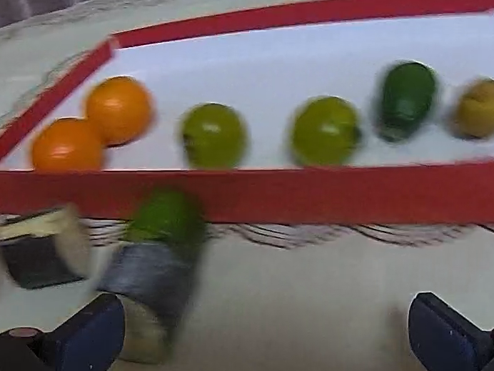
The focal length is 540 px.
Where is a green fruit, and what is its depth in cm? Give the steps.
Pixel: (325, 129)
Edges: (291, 131), (361, 131)
Span in the image = 361 - 291 = 70 px
Physical span: about 3.2 cm
Depth = focal length * physical span / span in the image = 540 * 3.2 / 70 = 24.7 cm
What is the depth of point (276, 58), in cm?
36.4
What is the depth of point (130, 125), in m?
0.306
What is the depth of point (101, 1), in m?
0.683
